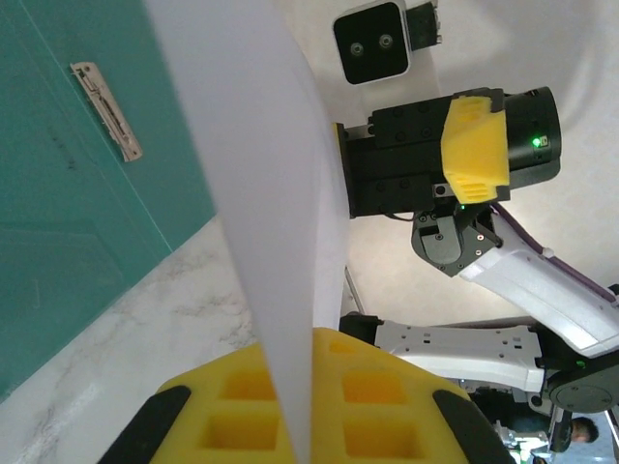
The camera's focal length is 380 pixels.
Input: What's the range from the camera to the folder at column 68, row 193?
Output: 12.8 in
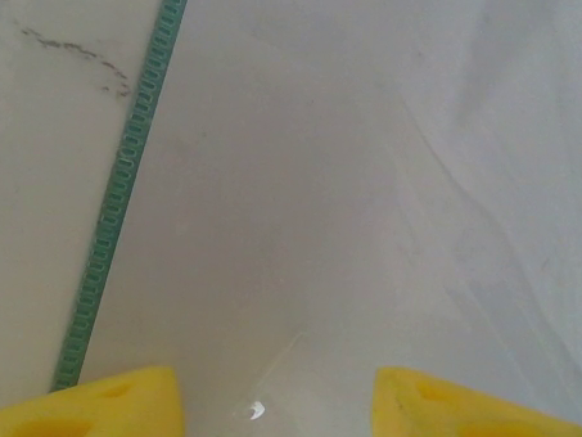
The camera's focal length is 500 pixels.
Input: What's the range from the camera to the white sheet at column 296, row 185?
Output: 4.0 in
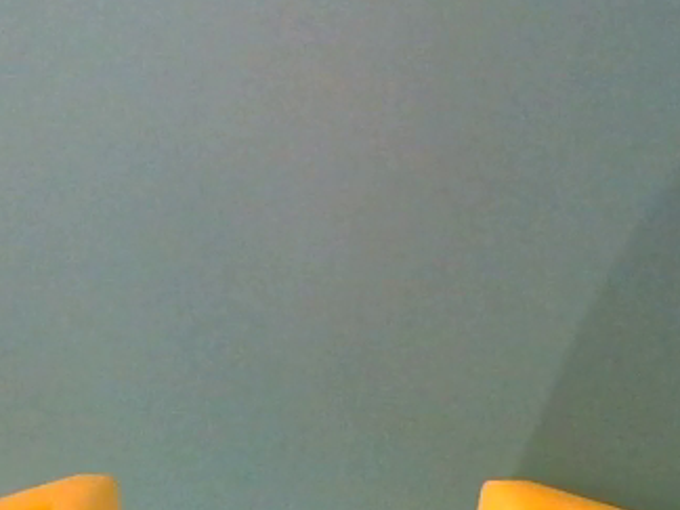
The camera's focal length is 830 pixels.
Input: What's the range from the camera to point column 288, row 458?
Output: 4.3 in
